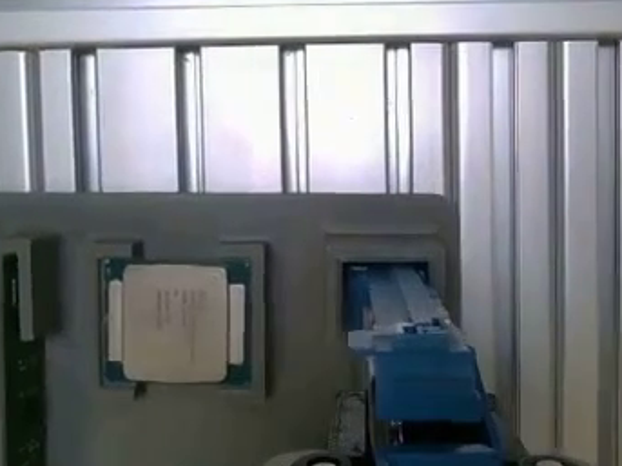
dist the spot at pixel column 263, row 327 to the square silver chip seen at column 174, row 323? (in centimeters) Digits only. 3.2
What's the spatial distance between the memory stick seen at column 24, row 405 and the spot at pixel column 608, row 425? (in centimeters) Digits only. 21.9
How far would I have to move to get from the spot at pixel column 552, row 93 to the spot at pixel column 91, row 283 in a straight line? (in centimeters) Digits only. 18.5
what depth is the spot at pixel column 608, row 425 at
(in centimeters) Digits only. 27.1
Let me check the distance from the spot at pixel column 311, row 151 to the spot at pixel column 289, row 11. (in centimeters) Digits only. 5.3
